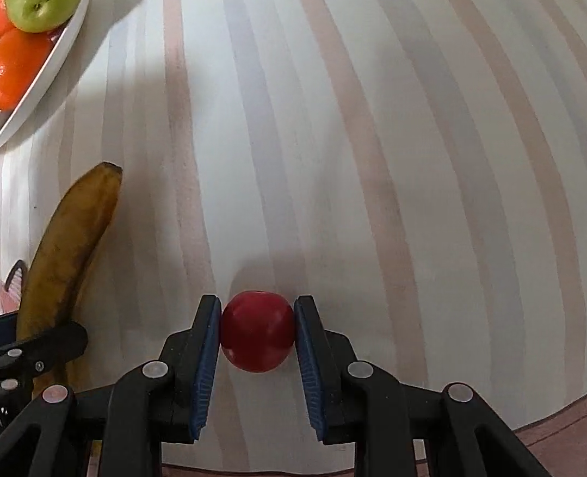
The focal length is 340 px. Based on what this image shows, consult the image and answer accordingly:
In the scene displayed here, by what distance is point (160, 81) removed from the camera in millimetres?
162

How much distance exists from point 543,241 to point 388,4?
0.14m

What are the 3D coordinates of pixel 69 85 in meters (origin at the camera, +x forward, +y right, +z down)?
(0.181, -0.157, -0.108)

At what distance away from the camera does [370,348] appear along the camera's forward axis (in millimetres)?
129

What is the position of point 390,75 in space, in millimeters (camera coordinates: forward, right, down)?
(136, 46, -73)

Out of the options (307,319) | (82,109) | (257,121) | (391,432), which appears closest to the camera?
(391,432)

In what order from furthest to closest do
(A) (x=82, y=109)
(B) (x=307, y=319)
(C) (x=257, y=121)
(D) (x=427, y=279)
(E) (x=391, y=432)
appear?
(A) (x=82, y=109)
(C) (x=257, y=121)
(D) (x=427, y=279)
(B) (x=307, y=319)
(E) (x=391, y=432)

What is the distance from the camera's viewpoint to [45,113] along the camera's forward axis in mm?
184

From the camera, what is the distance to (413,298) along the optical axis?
127mm

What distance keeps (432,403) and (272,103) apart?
0.443 feet

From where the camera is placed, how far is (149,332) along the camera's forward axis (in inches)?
5.87

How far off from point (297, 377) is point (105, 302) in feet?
0.35

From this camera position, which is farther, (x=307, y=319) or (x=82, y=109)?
(x=82, y=109)

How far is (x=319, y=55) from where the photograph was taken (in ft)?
0.47

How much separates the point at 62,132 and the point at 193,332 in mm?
179

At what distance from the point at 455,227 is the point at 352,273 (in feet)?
0.15

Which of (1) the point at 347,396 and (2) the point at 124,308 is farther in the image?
(2) the point at 124,308

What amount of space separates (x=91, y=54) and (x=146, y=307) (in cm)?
18.2

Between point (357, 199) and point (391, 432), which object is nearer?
point (391, 432)

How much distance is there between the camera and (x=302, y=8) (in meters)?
0.15

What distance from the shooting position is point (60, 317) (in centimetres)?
13.0

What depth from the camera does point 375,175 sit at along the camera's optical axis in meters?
0.13

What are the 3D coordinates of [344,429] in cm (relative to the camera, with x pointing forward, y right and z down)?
(6.6, 1.2, 4.3)
